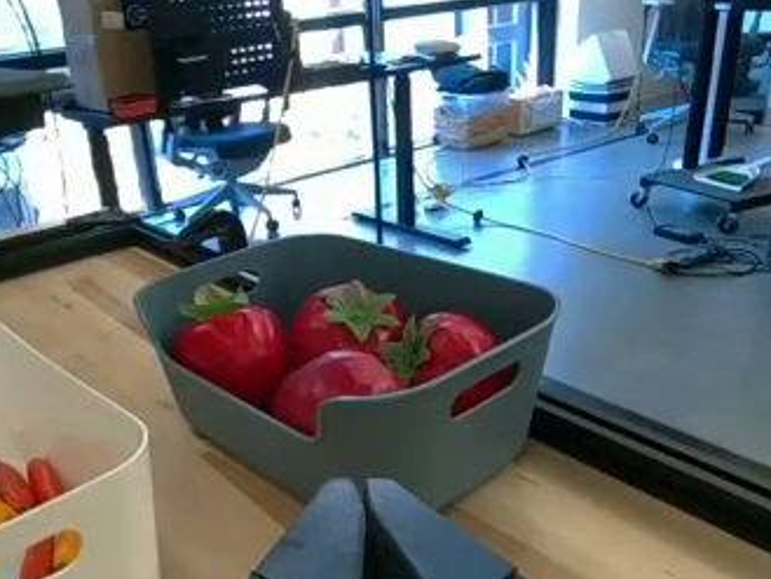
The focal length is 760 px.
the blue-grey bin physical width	21 centimeters
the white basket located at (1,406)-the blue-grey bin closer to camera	The blue-grey bin
